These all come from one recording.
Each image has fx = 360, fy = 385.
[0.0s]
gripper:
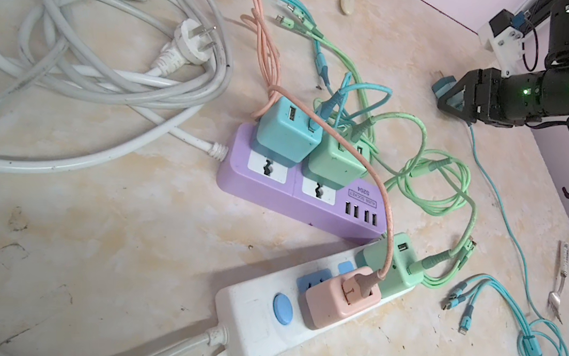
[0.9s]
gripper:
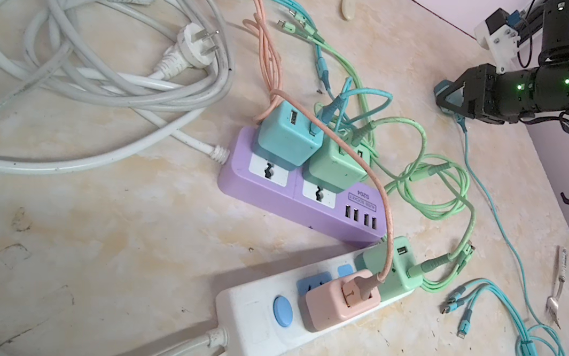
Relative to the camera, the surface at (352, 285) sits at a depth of 22.2 cm.
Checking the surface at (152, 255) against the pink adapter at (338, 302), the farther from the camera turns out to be the surface at (152, 255).
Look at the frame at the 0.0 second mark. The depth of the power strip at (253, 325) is 24.1 cm.
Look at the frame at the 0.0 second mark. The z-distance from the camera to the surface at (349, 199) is 32.7 cm.
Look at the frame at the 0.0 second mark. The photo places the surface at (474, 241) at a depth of 44.3 cm.
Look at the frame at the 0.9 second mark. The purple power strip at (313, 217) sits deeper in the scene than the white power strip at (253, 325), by 7.4 cm.
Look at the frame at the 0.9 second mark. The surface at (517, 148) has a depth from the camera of 64.4 cm.
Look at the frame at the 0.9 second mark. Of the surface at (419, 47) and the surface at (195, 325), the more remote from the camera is the surface at (419, 47).
